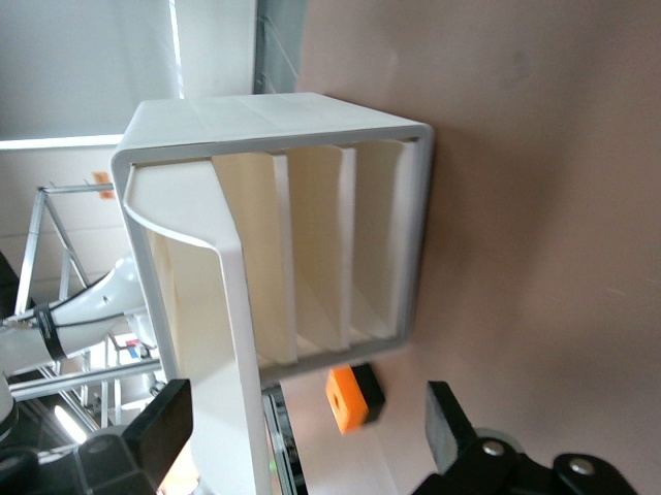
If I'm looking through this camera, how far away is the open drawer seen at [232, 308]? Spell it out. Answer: twenty-three centimetres
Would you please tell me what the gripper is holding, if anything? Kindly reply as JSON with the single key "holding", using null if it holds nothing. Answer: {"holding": null}
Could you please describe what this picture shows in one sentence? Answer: A robot's open black gripper is near a white unit with shelves and a pulled-out drawer on a brown surface, with an orange and black block beside it and a white robot arm and metal frame in the background.
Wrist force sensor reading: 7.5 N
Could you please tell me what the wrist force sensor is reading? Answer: The wrist force sensor is reading 7.5 N.
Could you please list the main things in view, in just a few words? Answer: White shelved unit, small block, brown surface, robot arm, metal frame, black gripper fingers
